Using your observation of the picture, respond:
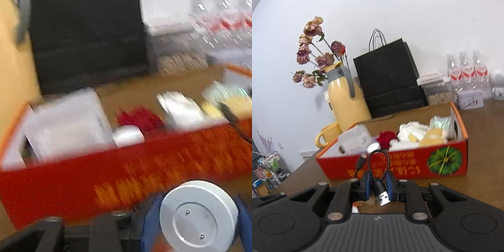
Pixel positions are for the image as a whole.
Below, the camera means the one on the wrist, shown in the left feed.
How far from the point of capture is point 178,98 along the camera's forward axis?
410 mm

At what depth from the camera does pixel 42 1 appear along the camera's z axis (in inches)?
22.82

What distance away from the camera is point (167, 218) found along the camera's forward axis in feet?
0.41

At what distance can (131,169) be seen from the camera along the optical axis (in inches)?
10.46

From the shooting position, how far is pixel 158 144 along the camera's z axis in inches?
10.26

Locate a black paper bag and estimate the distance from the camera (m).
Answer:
(89, 13), 0.595 m

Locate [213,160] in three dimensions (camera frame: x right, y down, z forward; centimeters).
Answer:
(8.1, 3.2, 27.6)

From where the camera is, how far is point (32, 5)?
57.9 cm

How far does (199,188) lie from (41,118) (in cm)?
24.7

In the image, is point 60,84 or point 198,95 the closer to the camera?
point 198,95

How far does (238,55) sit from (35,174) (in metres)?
0.53

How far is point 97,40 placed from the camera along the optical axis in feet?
2.01

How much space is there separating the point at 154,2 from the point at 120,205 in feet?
1.88

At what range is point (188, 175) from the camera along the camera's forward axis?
278 millimetres

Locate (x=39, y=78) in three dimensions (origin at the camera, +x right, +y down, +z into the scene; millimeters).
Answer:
(-182, -97, 620)

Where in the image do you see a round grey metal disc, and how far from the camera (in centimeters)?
(196,219), 11.8 centimeters

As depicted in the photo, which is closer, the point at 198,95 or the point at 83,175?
the point at 83,175

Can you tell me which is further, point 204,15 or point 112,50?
point 204,15

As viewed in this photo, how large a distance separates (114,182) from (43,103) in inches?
9.51
